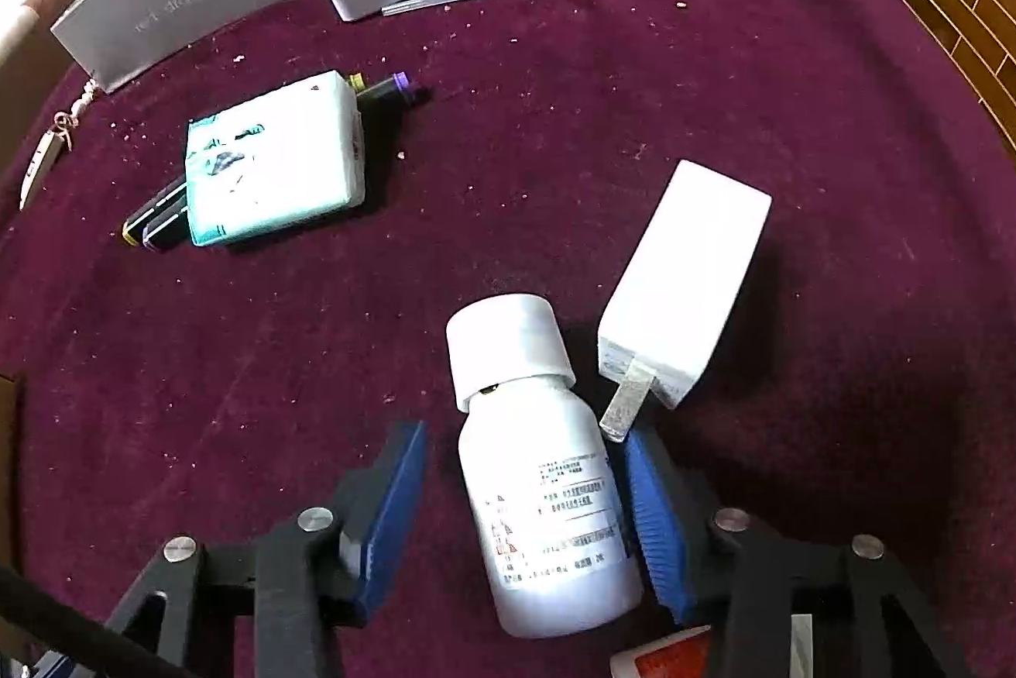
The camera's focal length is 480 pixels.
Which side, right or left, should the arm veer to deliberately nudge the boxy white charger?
right
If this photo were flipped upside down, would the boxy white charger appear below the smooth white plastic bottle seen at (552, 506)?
yes
